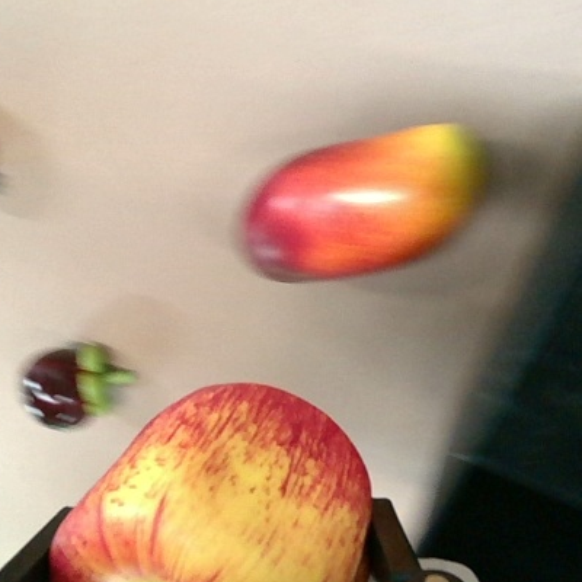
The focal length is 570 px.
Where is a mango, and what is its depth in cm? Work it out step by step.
Location: (360, 204)
Edges: (242, 235), (483, 179)
Size in pixels = √((483 − 242)² + (235 − 179)²) = 247 px
True size ≈ 11.6 cm
Depth = focal length × true size ÷ size in pixels = 570 × 11.6 ÷ 247 = 26.8 cm
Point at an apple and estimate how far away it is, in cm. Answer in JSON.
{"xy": [216, 521], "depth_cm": 10.7}
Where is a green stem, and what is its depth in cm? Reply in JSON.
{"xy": [96, 387], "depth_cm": 40.6}
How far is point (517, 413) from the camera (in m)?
0.324
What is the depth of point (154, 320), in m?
0.396
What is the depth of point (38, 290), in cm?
42.7
